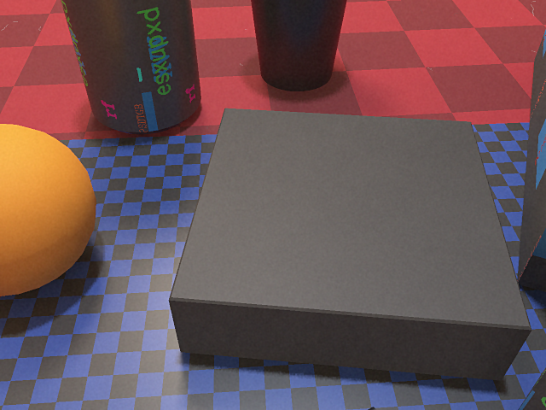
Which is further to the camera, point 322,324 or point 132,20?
point 132,20

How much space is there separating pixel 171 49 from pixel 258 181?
4.00 inches

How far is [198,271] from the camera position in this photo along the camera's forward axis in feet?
0.64

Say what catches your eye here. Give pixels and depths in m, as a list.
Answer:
- box (349, 248): 0.203 m

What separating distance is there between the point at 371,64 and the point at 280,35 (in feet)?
0.28

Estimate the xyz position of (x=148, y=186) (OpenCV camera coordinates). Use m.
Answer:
(-0.067, -0.010, 0.283)

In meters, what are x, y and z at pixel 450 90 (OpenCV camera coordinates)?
(0.118, -0.076, 0.353)

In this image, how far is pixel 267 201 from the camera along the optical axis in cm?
22.2

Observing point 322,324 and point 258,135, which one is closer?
point 322,324

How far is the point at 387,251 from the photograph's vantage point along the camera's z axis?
20.2 cm

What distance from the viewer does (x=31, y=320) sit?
0.22 meters

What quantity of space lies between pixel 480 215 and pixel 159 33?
7.07 inches

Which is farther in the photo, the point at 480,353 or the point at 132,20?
the point at 132,20

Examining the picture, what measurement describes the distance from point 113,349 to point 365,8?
0.35 m

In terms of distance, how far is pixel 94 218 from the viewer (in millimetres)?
228

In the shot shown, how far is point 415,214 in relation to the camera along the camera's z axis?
21.6cm

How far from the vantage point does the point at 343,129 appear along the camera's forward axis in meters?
0.26

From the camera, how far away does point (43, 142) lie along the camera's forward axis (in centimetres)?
21.2
